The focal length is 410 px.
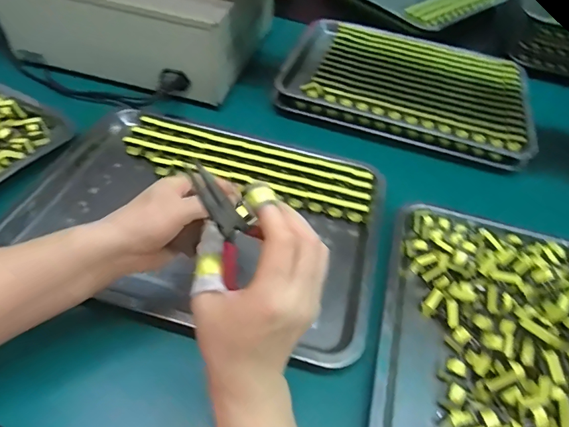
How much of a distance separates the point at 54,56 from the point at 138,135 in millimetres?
234

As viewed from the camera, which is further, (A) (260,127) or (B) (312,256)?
(A) (260,127)

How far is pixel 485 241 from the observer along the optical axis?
45.4 centimetres

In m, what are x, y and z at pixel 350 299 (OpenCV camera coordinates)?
(0.069, 0.090, 0.425)

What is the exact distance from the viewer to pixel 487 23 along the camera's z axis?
1038mm

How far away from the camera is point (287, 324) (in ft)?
0.794

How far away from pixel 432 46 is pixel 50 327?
0.733 meters

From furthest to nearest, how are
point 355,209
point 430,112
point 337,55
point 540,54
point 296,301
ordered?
point 540,54 > point 337,55 > point 430,112 > point 355,209 > point 296,301

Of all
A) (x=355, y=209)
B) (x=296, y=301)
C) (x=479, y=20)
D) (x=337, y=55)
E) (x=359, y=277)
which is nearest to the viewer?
(x=296, y=301)

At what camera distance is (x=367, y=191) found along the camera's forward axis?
512mm

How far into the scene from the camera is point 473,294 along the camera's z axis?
396 millimetres

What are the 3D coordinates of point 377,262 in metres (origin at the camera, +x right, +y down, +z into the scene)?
(0.102, 0.054, 0.447)

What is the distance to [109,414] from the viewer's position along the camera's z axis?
13.58 inches

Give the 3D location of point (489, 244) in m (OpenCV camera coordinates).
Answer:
(0.227, 0.034, 0.451)

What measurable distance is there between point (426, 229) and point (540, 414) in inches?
8.55

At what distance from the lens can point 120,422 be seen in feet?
1.122

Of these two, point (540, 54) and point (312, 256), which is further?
point (540, 54)

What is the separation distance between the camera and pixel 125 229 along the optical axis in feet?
1.041

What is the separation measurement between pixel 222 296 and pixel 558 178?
634 millimetres

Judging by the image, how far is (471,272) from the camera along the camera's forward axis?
424 millimetres

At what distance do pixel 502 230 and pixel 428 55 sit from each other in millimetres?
383

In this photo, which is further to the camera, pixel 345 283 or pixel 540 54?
pixel 540 54

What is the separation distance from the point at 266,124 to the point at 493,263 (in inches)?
18.02
